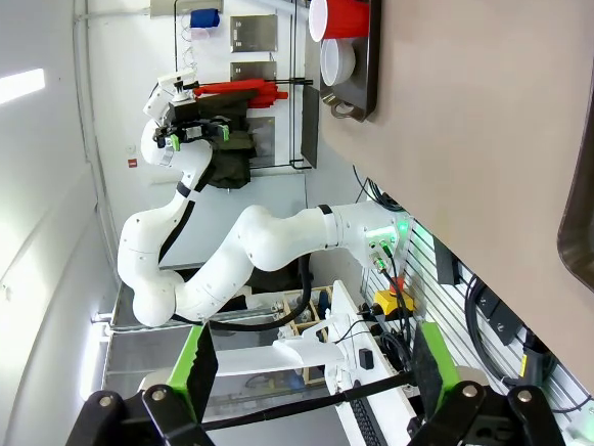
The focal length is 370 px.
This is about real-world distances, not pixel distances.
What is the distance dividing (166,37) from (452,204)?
13.103ft

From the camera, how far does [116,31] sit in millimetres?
3333

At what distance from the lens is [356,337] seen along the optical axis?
110.6 cm

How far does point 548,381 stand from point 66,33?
4271mm

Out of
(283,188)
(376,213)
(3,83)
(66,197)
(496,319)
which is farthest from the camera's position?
(283,188)

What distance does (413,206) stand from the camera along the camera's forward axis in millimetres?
584

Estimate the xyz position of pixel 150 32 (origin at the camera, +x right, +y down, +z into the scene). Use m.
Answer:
(-1.599, -2.065, 3.447)

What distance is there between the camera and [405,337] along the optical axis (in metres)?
0.894

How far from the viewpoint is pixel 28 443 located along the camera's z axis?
73.78 inches

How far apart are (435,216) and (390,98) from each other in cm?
22.8

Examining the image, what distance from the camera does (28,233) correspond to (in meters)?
2.400

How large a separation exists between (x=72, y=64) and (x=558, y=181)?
13.626 feet

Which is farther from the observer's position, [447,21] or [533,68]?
[447,21]

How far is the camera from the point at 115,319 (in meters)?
3.948

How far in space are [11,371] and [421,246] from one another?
2.702m

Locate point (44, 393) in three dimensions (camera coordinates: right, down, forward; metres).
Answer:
(-2.089, 1.387, 2.318)

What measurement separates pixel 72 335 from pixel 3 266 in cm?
128.1

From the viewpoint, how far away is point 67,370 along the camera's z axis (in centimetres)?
280.2

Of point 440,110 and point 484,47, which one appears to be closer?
point 484,47

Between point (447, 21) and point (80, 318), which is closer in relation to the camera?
point (447, 21)

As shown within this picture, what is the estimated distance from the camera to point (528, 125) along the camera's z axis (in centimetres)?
32.4

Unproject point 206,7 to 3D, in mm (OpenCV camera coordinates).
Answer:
(-1009, -2348, 3504)

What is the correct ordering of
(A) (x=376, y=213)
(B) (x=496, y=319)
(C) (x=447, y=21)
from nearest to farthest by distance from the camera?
(C) (x=447, y=21)
(B) (x=496, y=319)
(A) (x=376, y=213)
